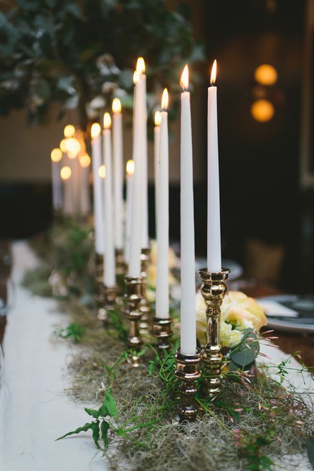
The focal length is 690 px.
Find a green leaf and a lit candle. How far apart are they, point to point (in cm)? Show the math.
Green leaf: pixel (77, 430), depth ≈ 76.5 cm
Lit candle: pixel (186, 225), depth ≈ 76.6 cm
Difference in the image plane ≈ 25.8 cm
Depth difference = 76.6 - 76.5 = 0.1 cm
Distance = √(difference in the image plane² + depth difference²) = √(25.8² + 0.1²) = 25.8 cm
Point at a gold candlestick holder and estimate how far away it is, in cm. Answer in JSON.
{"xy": [212, 330], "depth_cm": 81.6}
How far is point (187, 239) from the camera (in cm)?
76.7
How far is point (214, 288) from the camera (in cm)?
79.3
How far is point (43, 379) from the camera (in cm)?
98.2
